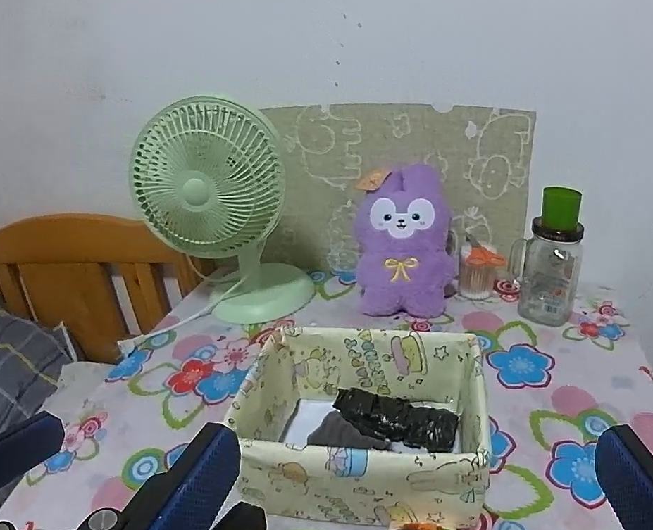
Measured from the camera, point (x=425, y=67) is 23.3 in away.
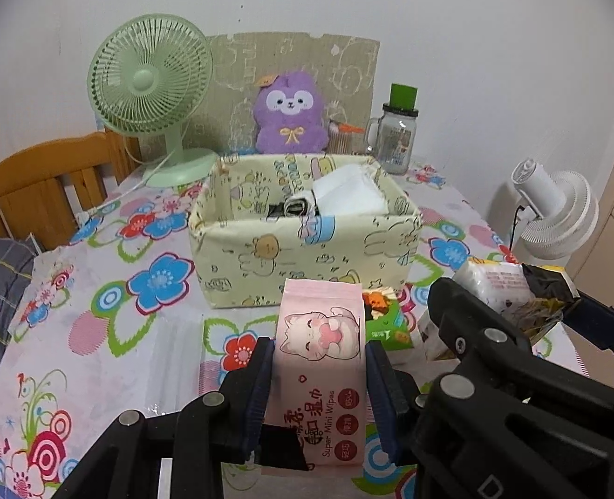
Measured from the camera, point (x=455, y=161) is 27.2 in away.
